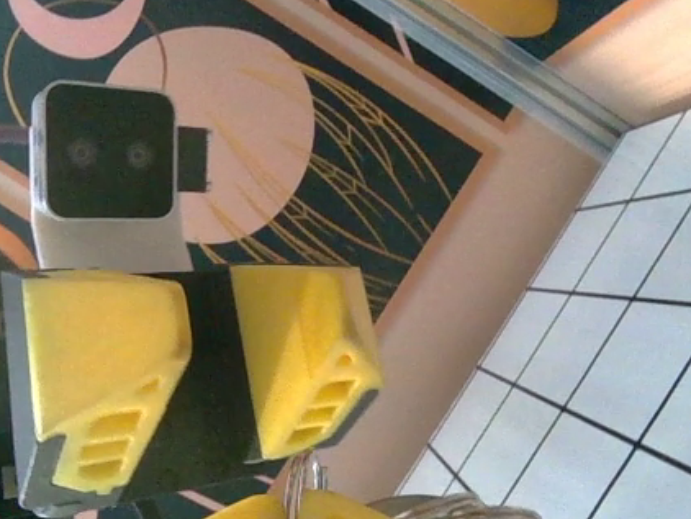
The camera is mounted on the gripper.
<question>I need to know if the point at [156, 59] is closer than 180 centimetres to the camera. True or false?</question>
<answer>True.</answer>
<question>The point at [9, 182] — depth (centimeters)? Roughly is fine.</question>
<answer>About 71 centimetres.</answer>
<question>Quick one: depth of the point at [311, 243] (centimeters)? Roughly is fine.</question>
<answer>About 76 centimetres.</answer>
